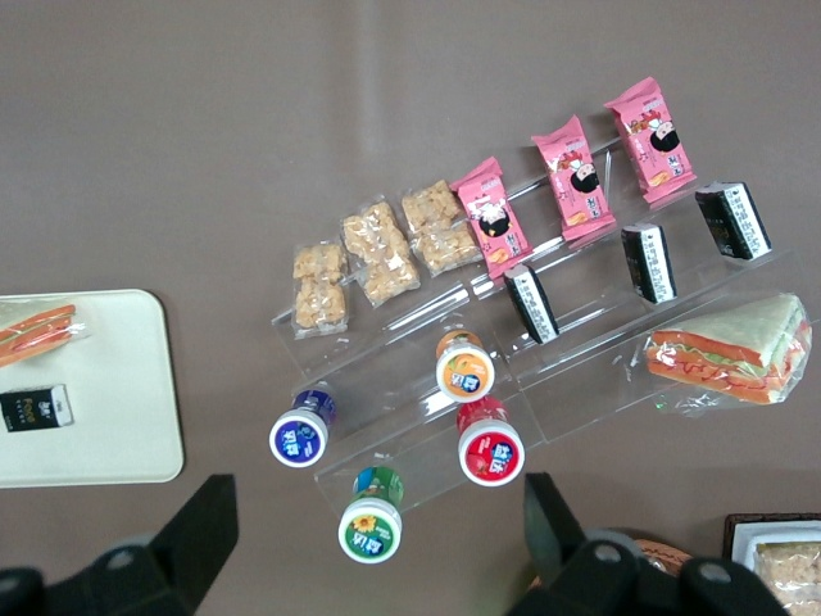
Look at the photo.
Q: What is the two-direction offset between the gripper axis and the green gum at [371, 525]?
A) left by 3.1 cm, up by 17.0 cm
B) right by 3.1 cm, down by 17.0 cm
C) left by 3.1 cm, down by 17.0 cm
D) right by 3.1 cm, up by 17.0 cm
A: C) left by 3.1 cm, down by 17.0 cm
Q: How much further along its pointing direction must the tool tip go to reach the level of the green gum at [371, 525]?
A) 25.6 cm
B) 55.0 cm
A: A) 25.6 cm
